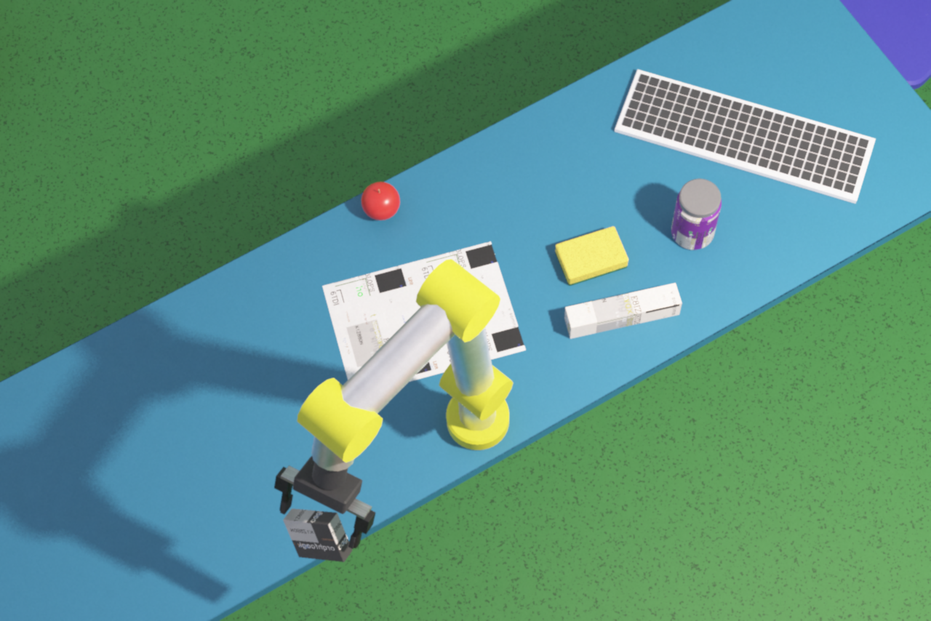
The camera is separated from the sponge at x=591, y=256 by 2.77 m.
The camera is separated from the box at x=622, y=310 by 2.71 m.
The camera is separated from the keyboard at x=745, y=136 by 2.87 m.
The camera is separated from the jar at x=696, y=214 by 2.69 m.
The camera is separated from the point at x=688, y=462 by 3.37 m.
